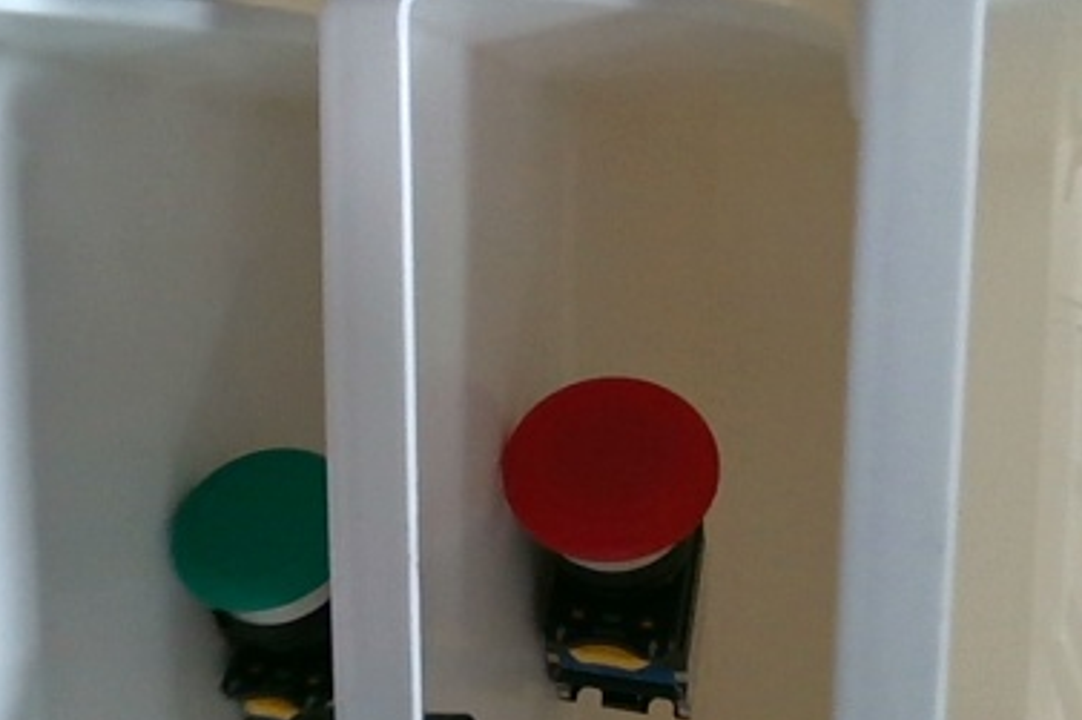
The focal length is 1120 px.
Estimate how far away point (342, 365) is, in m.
0.14
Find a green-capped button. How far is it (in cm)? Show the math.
Pixel: (248, 540)
Edges: (246, 458), (252, 622)
Size in the image = √((252 − 246)² + (622 − 458)²) = 164 px
True size ≈ 3.3 cm
Distance = focal length × true size ÷ size in the image = 1120 × 3.3 ÷ 164 = 22.5 cm
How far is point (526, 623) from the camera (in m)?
0.21
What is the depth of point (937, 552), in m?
0.12
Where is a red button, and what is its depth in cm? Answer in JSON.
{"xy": [609, 469], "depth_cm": 20.1}
